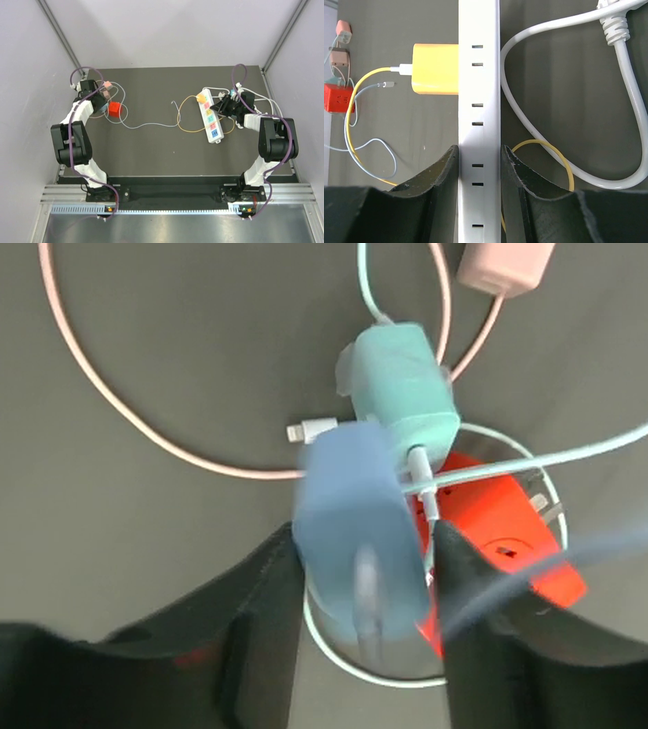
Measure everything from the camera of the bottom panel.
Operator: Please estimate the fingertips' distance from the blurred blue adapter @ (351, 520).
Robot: I estimate 3.0 cm.
